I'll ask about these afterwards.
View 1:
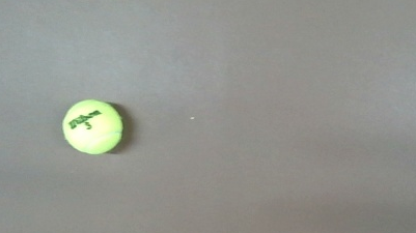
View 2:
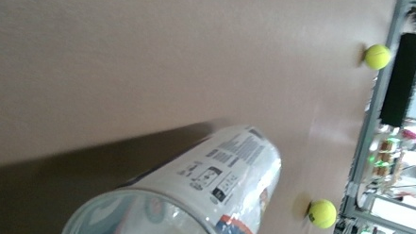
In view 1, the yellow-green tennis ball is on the left.
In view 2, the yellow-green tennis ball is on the right.
